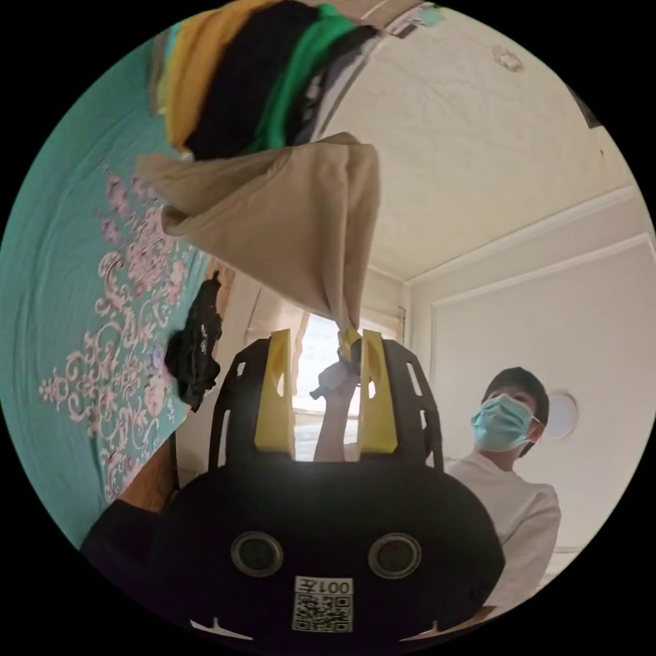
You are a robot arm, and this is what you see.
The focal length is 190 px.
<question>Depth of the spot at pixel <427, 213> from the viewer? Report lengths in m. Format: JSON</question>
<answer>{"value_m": 1.29}</answer>
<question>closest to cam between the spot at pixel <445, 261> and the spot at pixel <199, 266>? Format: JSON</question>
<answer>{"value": "spot at pixel <199, 266>"}</answer>
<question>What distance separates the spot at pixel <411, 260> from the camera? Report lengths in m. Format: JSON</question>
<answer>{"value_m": 2.02}</answer>
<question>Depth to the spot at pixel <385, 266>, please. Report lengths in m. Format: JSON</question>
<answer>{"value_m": 2.23}</answer>
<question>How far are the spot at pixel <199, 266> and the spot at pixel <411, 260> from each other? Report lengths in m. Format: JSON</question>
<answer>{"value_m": 2.08}</answer>
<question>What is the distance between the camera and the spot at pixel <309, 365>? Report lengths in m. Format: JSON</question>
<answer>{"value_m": 1.89}</answer>
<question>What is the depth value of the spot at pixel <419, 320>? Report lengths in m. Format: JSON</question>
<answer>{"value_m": 2.36}</answer>
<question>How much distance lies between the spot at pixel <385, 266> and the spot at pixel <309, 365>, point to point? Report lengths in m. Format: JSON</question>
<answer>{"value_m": 1.49}</answer>
